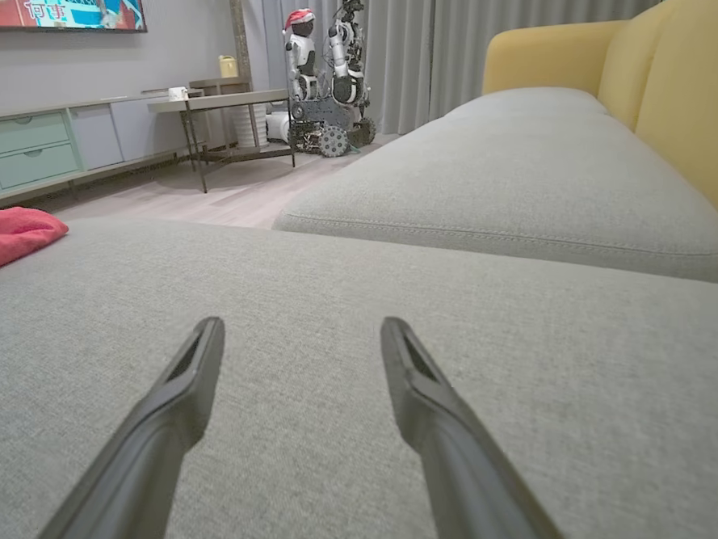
Q: I want to know how far the garment seen at (6, 232) is from the camera.
(A) 0.34m (B) 0.68m
A: (A)
Q: Please report how much more distance separates the camera from the low cabinet seen at (21, 144) than from pixel (308, 498).
(A) 2.40m (B) 1.01m (C) 1.56m (D) 3.70m
A: (C)
Q: Pick the nearer of pixel (401, 31) and pixel (171, 102).
(A) pixel (401, 31) (B) pixel (171, 102)
A: (B)
Q: From the camera's point of view, which is nearer: pixel (18, 89) or pixel (524, 80)?
(A) pixel (18, 89) (B) pixel (524, 80)
A: (A)
Q: At what distance from the camera does pixel (136, 65) appear?
(A) 5.23m (B) 1.24m (C) 2.54m (D) 10.77m
A: (C)
Q: how far away is pixel (666, 174) from the camera in this shot
(A) 0.30m (B) 0.63m (C) 1.35m
A: (B)
